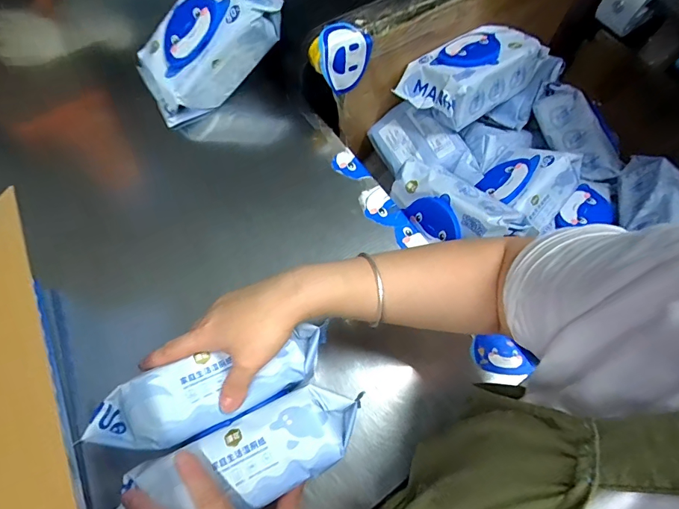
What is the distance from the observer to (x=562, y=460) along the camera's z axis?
7.69 inches

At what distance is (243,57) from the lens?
561 millimetres

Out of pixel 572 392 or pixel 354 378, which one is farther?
pixel 354 378

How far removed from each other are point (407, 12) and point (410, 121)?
16.0cm

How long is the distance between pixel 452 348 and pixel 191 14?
572 mm

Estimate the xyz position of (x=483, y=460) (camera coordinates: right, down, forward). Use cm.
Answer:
(8.2, 11.6, 23.6)

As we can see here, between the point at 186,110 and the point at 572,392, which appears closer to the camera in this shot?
the point at 572,392

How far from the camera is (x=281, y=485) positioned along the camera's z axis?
1.067 feet

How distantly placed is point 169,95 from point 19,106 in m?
0.851

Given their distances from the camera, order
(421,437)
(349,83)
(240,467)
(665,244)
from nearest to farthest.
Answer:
(665,244) < (240,467) < (421,437) < (349,83)

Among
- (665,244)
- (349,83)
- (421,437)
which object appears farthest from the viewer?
(349,83)

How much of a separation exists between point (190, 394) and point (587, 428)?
286 mm

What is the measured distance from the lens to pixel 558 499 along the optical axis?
0.613 feet

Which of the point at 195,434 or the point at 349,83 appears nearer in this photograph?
the point at 195,434

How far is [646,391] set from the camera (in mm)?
187

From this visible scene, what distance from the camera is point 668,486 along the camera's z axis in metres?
0.160

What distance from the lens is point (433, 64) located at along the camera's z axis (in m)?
0.628

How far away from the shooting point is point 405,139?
26.26 inches

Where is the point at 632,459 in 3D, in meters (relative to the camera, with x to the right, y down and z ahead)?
(0.120, 0.084, 0.171)

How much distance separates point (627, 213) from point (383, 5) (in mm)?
459

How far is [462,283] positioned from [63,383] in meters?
0.432

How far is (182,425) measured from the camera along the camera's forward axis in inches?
13.39

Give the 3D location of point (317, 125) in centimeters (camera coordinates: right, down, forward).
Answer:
(-3.2, -18.9, 61.1)
